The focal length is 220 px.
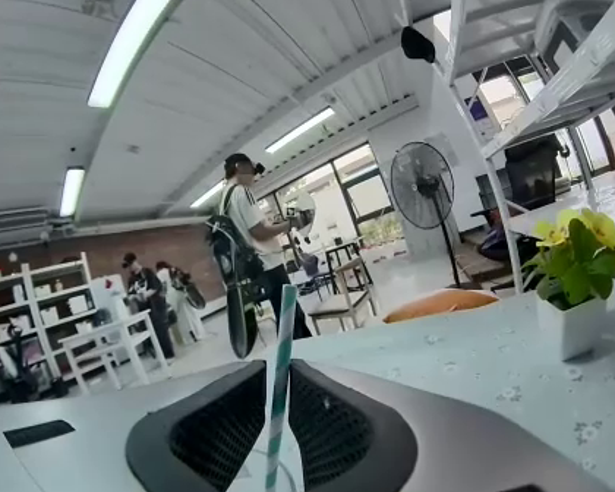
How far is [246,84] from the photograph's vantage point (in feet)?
7.396

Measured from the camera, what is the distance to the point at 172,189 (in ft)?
12.819

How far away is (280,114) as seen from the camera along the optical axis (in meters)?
2.910

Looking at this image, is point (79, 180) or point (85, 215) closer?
point (79, 180)

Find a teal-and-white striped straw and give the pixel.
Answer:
(281, 366)

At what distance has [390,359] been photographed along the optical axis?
32.1cm

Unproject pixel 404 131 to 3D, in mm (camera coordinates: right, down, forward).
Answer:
(1866, -2135, 3849)

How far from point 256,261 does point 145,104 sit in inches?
89.11

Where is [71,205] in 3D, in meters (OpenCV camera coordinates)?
(-3.255, -0.620, 2.029)

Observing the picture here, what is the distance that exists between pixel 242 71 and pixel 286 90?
2.434 feet

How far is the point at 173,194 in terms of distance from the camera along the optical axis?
157.30 inches

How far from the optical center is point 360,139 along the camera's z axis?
169.39 inches

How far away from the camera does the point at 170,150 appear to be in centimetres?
276.7

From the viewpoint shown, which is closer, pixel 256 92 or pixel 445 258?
pixel 256 92

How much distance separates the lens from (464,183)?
11.079 ft

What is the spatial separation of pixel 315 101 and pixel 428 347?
3.690 metres

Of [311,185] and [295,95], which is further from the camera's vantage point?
[311,185]

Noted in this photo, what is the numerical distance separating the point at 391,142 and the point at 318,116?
1807 millimetres
